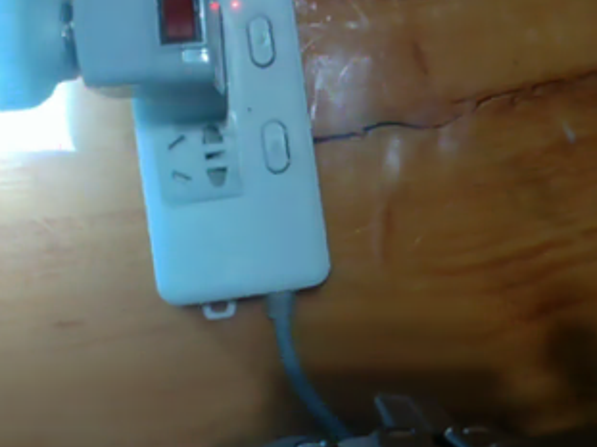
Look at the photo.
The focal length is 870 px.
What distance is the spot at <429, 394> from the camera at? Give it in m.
0.394 m.
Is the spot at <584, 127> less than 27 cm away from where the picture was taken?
No.
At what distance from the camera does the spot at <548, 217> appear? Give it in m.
0.396 m.
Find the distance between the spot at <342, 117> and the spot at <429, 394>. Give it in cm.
13.0 cm.
